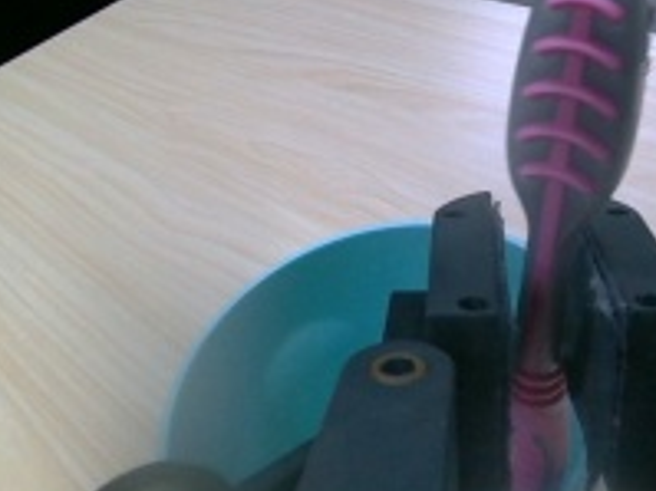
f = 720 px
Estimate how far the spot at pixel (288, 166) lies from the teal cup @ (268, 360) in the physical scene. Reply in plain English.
Roughly 20.7 centimetres.
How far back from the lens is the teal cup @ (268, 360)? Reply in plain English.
Looks like 17.8 centimetres.
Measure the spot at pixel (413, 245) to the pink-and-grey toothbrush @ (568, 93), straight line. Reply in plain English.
approx 9.6 centimetres
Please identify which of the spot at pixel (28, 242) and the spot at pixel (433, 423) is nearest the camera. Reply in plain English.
The spot at pixel (433, 423) is nearer the lens.
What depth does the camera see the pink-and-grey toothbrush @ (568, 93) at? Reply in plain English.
Roughly 7.6 centimetres from the viewpoint.
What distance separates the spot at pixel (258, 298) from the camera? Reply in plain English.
I'd estimate 17.0 centimetres.
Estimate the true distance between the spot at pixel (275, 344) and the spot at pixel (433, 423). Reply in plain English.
About 11.9 centimetres, straight-line.
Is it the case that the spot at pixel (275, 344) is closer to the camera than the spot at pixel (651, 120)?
yes
